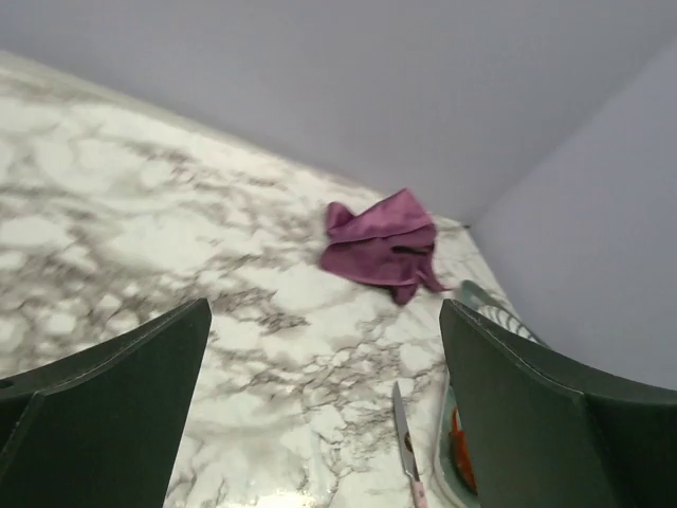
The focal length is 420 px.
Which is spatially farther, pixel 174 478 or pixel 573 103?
pixel 573 103

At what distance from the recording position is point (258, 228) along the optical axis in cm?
56.6

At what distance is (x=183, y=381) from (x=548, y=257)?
0.913 m

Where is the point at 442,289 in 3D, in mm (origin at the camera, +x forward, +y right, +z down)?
(741, 181, 54)

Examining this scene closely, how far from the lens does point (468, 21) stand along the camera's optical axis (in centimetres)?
62.9

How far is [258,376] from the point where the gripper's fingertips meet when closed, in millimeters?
296

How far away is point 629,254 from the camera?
0.770m

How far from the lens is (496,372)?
9.9 centimetres

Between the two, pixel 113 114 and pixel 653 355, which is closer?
pixel 113 114

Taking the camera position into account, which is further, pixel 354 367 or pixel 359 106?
pixel 359 106

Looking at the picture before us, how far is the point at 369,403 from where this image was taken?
48.0cm

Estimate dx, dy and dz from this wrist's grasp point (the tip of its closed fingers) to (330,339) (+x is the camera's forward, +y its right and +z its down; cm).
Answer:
(36.1, -0.7, 8.0)

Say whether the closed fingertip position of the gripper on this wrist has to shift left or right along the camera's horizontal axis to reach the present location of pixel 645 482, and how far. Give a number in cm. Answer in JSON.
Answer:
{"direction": "right", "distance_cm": 4.7}

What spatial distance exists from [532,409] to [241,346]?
1.248 ft

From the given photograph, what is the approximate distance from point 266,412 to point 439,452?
22.0cm

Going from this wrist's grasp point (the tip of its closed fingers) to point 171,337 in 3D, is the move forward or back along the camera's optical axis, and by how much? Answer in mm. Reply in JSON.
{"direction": "back", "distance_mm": 31}

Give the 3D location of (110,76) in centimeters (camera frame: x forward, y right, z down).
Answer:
(55.6, -31.3, -24.8)

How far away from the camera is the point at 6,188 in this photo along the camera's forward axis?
1.275 ft

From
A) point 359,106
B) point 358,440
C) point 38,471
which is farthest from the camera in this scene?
point 359,106

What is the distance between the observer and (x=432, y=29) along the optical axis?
62.3cm

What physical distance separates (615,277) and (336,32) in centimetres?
66.8

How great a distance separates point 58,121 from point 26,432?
1.759 ft

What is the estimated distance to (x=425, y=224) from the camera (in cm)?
68.1

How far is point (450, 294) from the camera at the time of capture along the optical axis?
75.9 centimetres

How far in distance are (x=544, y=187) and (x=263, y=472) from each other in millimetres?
846

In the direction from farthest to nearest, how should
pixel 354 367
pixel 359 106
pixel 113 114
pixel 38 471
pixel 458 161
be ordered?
pixel 458 161, pixel 359 106, pixel 113 114, pixel 354 367, pixel 38 471

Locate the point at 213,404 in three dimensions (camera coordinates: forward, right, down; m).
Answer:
(0.372, -0.116, 0.131)
